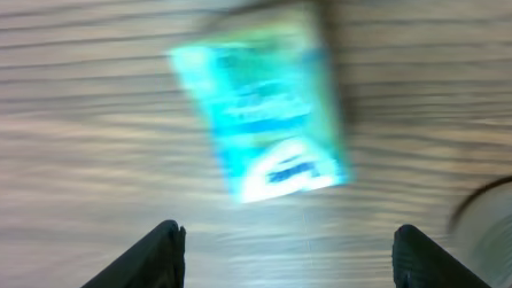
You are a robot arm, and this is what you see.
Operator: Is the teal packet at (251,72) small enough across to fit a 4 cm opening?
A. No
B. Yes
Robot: A
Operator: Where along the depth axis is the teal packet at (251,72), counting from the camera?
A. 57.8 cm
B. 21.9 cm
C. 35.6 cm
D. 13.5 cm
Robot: D
